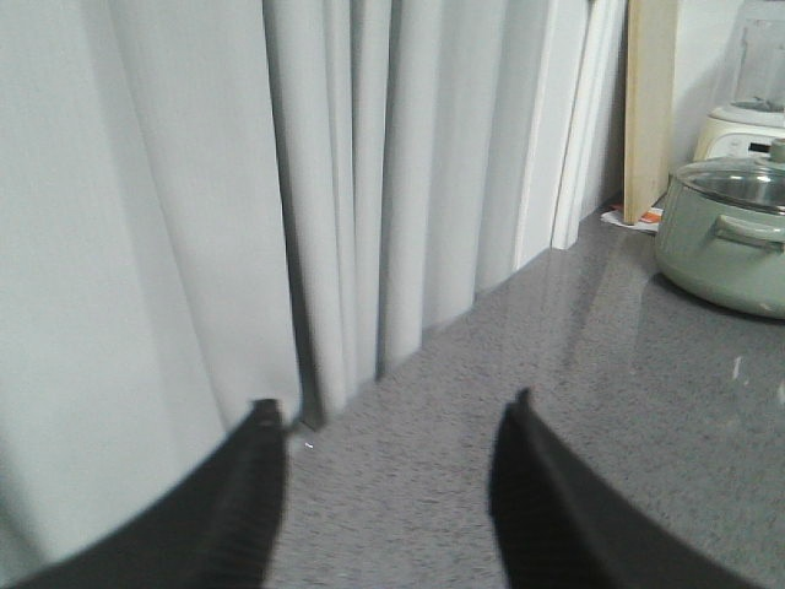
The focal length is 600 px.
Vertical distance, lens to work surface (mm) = 329
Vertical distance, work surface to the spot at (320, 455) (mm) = 0
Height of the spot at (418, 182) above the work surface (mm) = 172
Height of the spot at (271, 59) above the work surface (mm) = 287
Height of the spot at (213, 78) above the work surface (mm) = 280
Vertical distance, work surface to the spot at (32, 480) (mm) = 94
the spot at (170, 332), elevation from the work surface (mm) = 149
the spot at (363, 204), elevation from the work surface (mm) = 165
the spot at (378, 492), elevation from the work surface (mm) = 0
